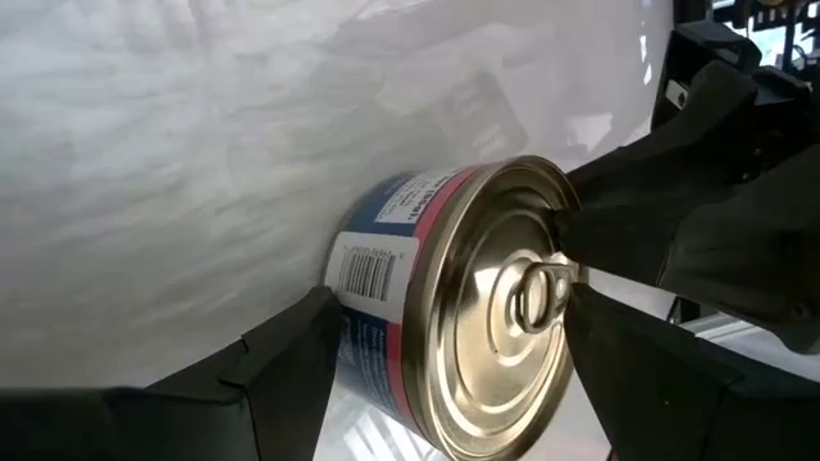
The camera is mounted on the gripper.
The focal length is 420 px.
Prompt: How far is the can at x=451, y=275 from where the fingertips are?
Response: 0.016 meters

